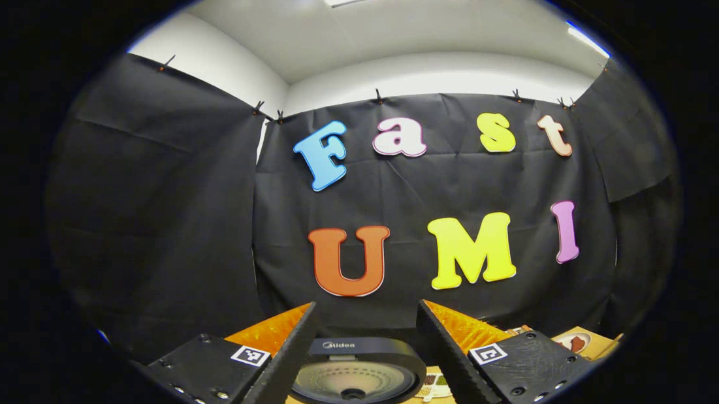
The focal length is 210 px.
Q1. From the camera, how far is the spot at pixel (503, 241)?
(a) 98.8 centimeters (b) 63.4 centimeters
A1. (b)

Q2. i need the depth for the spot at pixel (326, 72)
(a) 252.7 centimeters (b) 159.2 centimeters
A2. (b)

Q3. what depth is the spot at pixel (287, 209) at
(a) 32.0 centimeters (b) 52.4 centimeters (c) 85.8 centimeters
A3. (c)

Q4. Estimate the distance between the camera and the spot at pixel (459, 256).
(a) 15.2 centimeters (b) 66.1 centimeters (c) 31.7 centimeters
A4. (b)

